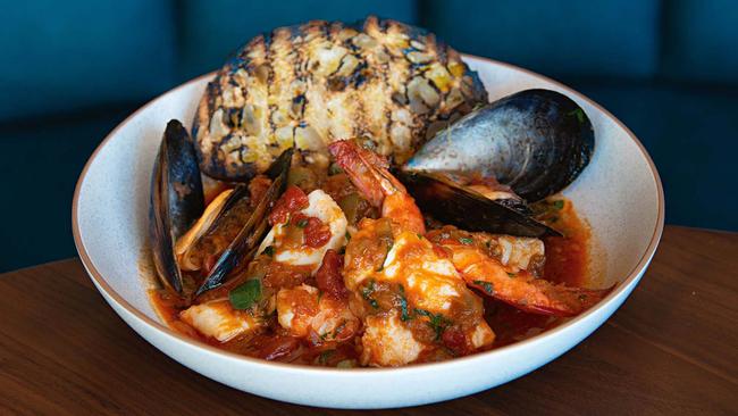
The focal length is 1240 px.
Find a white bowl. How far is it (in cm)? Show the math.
Pixel: (126, 284)
Opposite edges: (85, 261), (653, 252)
Size in pixels = √((653 - 85)² + (261 - 252)²) = 568 px
True size ≈ 22.1 cm
Distance from the camera = focal length · true size / size in pixels = 1240 · 22.1 / 568 = 48.2 cm
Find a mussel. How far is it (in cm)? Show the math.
Pixel: (503, 158)
Opposite edges: (417, 199), (589, 122)
Size in pixels = √((589 - 417)² + (199 - 122)²) = 188 px
True size ≈ 8.1 cm
Distance from the camera = focal length · true size / size in pixels = 1240 · 8.1 / 188 = 53.4 cm
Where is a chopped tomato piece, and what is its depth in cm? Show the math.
Pixel: (332, 276)
Opposite edges: (328, 250), (335, 298)
Size in pixels = √((335 - 328)² + (298 - 250)²) = 49 px
True size ≈ 1.8 cm
Distance from the camera = focal length · true size / size in pixels = 1240 · 1.8 / 49 = 45.6 cm
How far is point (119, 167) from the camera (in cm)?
52.8
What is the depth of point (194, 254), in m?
0.491
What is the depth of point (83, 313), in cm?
46.8
